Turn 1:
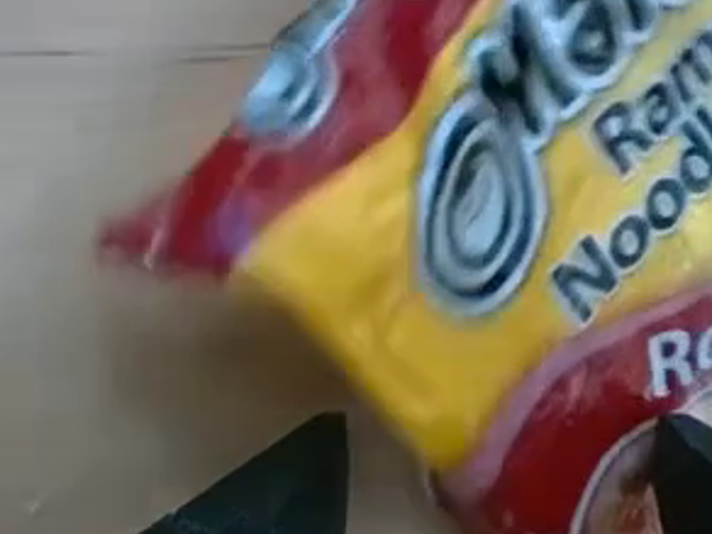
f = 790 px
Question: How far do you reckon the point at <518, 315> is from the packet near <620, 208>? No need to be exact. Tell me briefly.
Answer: 2 cm

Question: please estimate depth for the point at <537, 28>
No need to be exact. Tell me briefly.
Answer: Approximately 9 cm.

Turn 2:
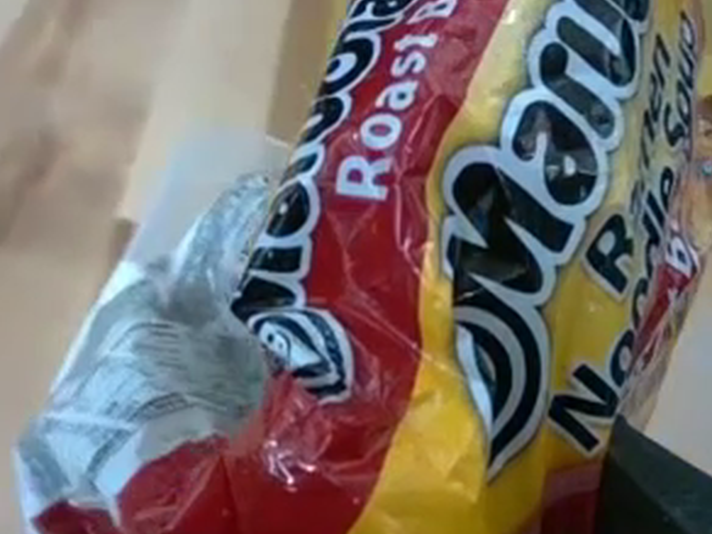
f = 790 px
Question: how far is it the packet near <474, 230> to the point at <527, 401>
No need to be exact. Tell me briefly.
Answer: 2 cm or so.

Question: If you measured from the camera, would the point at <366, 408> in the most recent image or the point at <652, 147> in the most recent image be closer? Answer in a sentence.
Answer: That would be the point at <366, 408> in the most recent image.

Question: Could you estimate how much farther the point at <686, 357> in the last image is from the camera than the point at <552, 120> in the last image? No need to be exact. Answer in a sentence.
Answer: It's 24 cm farther away.

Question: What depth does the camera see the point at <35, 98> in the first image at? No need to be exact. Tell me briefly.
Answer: 9 cm, roughly.

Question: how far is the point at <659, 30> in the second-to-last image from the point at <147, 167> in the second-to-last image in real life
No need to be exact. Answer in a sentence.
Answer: That's roughly 6 cm.

